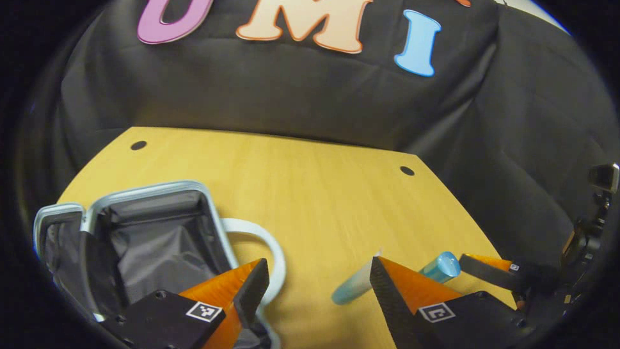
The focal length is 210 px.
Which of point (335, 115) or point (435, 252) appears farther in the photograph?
point (335, 115)

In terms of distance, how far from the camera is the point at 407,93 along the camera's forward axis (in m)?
0.557

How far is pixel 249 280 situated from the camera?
104 millimetres

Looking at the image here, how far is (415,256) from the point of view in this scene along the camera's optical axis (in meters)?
0.331

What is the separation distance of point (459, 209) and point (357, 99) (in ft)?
1.613

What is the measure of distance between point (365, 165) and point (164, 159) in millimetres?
574

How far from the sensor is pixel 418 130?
2.116ft

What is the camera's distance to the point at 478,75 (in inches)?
19.94

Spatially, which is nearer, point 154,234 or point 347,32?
point 154,234

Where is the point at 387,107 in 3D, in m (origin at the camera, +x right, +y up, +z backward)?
(0.244, 0.245, -0.589)

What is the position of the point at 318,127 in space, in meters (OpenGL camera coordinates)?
(0.027, 0.164, -0.619)

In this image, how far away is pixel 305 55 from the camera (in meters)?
0.466

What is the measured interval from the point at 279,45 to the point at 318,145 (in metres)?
0.372

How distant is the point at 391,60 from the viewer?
0.485 meters

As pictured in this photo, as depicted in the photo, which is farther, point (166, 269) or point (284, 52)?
point (284, 52)

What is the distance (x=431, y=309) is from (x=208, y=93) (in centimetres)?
65.5

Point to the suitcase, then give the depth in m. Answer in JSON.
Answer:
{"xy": [161, 244], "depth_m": 0.237}

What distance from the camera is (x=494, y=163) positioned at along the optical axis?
533 millimetres
